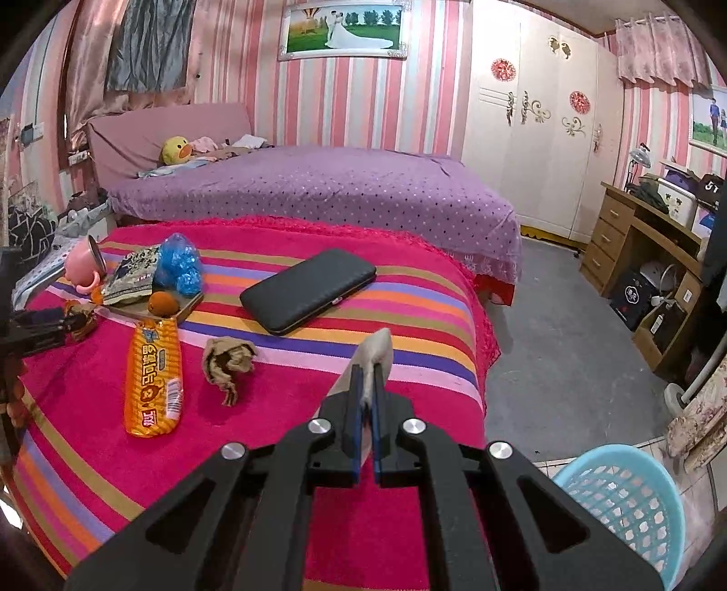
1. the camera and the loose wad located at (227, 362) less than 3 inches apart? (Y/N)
N
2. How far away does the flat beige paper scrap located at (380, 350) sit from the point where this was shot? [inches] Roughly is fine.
5
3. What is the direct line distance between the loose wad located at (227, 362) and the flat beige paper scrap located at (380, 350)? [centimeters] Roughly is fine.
13
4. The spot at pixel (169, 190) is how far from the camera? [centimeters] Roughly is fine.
102
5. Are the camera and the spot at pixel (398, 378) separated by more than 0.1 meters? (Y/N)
Y
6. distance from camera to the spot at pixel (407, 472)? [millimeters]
65
